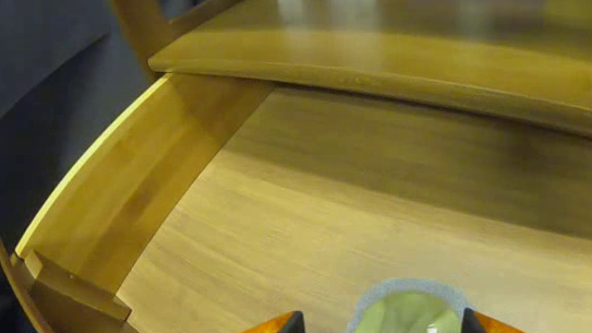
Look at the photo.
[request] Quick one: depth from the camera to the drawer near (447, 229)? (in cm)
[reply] 20.5 centimetres
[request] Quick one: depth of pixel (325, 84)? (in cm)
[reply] 18.5 centimetres
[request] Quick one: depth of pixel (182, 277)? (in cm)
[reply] 24.6 centimetres
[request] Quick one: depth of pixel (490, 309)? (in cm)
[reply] 16.1 centimetres
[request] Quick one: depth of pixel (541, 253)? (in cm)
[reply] 17.0 centimetres
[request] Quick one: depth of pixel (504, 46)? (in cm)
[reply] 15.7 centimetres
